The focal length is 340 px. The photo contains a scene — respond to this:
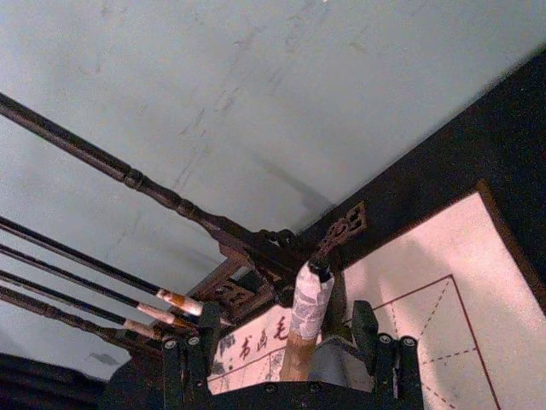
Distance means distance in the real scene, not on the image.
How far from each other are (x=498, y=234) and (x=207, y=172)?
0.923 ft

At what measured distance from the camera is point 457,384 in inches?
7.54

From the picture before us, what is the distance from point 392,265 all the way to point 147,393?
21.59 inches

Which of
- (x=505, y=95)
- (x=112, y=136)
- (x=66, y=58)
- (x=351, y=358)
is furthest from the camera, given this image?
(x=112, y=136)

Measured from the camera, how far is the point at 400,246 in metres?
0.277

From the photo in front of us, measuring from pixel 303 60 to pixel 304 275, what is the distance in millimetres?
215

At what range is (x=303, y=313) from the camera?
0.138 m

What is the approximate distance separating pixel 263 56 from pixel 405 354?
0.819 ft

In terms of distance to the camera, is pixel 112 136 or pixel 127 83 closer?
pixel 127 83

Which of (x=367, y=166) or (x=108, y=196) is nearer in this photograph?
(x=367, y=166)

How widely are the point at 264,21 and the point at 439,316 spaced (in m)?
0.254

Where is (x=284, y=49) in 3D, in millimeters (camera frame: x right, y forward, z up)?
(11, 281, 131)

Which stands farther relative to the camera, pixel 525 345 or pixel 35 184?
pixel 35 184

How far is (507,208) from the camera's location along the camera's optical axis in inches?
8.64

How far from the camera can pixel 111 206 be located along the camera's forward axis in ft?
1.419

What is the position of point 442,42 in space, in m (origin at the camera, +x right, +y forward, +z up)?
(0.138, 0.268, 0.131)

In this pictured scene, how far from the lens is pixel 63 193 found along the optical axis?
42.2cm

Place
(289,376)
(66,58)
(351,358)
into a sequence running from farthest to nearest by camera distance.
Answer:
(66,58) > (351,358) > (289,376)

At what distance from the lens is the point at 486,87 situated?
11.44 inches

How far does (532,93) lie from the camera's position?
0.812 ft

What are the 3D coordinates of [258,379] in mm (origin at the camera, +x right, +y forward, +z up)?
(-13, 346, -181)

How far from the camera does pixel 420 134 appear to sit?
0.327m

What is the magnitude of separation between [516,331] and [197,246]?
383 mm
